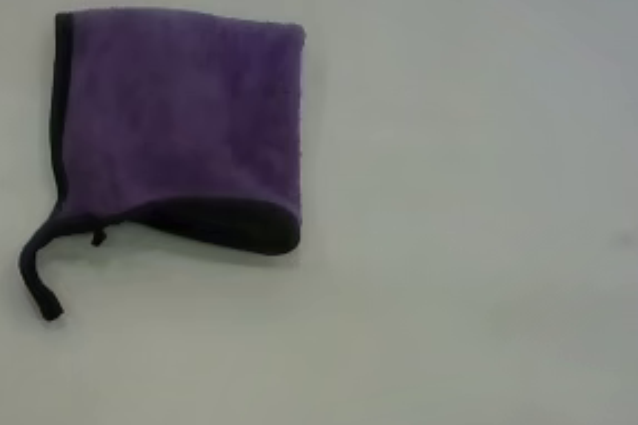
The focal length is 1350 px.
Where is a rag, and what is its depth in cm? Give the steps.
Pixel: (185, 127)
Opposite edges: (51, 163), (300, 166)
Size in pixels = sqrt((300 - 51)**2 + (166 - 163)**2) = 249 px
True size ~ 10.6 cm
Distance = focal length * true size / size in pixels = 1350 * 10.6 / 249 = 57.5 cm
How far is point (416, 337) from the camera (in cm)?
54.3
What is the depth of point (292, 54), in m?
0.60
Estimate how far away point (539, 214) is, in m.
0.57
